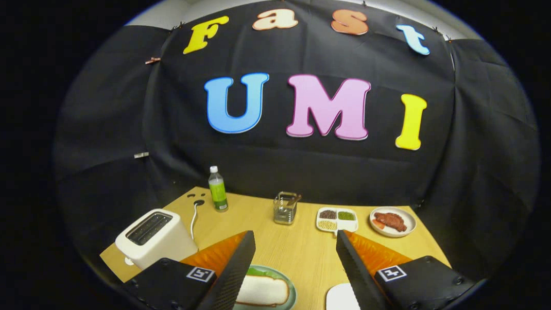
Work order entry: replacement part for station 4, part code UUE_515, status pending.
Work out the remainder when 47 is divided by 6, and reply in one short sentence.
The remainder is 5.
Need to know if the green bottle at pixel (217,189) is further from the camera than pixel (296,169).
no
I need the actual distance from pixel (244,119) to the green bottle at pixel (217,189), not the on-screen one. Give it in mm. Roughly is fine.
376
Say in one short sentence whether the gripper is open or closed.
The gripper is open.
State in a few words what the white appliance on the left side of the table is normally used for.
Toasting bread
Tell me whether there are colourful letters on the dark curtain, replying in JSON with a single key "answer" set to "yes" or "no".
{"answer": "yes"}
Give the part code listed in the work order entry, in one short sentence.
The part code is UUE_515.
